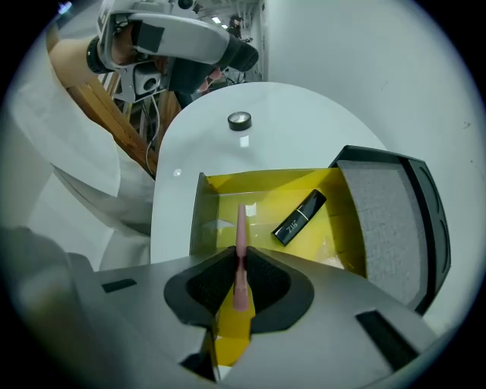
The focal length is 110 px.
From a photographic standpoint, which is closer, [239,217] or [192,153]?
[239,217]

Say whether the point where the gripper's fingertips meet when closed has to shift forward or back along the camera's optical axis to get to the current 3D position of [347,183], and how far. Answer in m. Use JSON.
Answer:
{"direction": "back", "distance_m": 0.023}

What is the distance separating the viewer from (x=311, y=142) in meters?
0.185

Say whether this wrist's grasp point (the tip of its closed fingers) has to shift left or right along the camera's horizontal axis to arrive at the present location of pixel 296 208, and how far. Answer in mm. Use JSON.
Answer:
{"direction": "right", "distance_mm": 66}

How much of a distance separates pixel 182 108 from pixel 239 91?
1632 mm

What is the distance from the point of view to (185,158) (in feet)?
0.659

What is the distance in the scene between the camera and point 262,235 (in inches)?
5.01

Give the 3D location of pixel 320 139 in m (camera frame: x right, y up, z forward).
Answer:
(0.154, 0.103, 0.186)

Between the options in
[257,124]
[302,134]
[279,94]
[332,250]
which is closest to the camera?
[332,250]

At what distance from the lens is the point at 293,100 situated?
10.23 inches

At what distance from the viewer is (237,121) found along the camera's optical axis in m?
0.204

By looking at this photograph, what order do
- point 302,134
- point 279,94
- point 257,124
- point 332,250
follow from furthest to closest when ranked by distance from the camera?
point 279,94, point 257,124, point 302,134, point 332,250

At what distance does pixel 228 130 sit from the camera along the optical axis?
0.221 metres

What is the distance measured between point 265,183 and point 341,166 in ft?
0.271

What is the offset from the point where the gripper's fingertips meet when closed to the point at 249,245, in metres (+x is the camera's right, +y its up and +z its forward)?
(0.016, -0.009, 0.018)

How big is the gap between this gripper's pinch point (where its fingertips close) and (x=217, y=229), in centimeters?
4.0

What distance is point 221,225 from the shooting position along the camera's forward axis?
139 millimetres

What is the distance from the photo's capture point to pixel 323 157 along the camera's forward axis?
16.7 cm

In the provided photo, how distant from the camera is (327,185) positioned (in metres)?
0.131

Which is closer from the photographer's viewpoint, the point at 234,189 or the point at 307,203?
the point at 307,203

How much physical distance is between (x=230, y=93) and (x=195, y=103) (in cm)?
12.4

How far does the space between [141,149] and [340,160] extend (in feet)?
3.531

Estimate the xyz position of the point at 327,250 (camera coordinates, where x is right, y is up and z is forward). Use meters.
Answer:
(0.100, -0.068, 0.108)

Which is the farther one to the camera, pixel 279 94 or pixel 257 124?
pixel 279 94

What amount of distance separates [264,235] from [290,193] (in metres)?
0.063

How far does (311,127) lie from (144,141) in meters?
1.077

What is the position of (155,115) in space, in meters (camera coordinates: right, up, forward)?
(-0.931, 0.822, 0.919)
